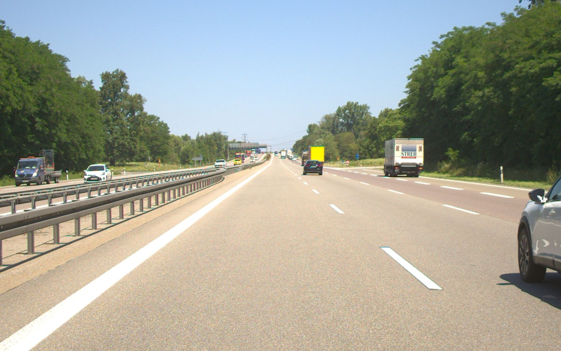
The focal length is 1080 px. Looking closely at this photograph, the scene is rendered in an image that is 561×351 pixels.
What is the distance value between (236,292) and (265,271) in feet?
7.77

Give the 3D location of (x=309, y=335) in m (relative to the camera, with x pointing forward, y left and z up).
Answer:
(9.38, -0.25, -1.37)

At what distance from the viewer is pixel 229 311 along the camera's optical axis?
10842mm

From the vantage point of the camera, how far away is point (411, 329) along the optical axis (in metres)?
9.76

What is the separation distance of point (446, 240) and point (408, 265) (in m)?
4.93

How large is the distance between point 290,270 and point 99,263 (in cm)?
284

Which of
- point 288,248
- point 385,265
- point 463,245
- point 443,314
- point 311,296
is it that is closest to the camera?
point 443,314

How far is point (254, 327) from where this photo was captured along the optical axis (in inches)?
388

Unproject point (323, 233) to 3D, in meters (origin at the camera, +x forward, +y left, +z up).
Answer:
(21.98, -0.88, -1.16)

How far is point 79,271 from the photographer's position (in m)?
14.5

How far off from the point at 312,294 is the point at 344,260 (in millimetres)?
3835

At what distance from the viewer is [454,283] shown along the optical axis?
13.5 m

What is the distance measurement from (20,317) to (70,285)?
8.50ft

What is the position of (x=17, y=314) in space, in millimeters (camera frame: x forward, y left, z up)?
(10615, 2564, -1343)

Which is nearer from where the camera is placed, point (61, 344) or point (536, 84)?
point (61, 344)

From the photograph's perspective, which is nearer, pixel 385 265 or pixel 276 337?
pixel 276 337

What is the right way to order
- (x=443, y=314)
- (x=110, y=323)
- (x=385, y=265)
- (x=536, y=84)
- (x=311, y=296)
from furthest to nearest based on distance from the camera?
(x=536, y=84), (x=385, y=265), (x=311, y=296), (x=443, y=314), (x=110, y=323)

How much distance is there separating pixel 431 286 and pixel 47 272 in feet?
16.9

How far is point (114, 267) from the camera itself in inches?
592

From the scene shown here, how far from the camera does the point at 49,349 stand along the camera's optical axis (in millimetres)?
8577

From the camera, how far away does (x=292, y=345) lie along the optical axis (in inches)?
349

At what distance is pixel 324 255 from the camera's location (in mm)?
16999

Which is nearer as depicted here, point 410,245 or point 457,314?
point 457,314
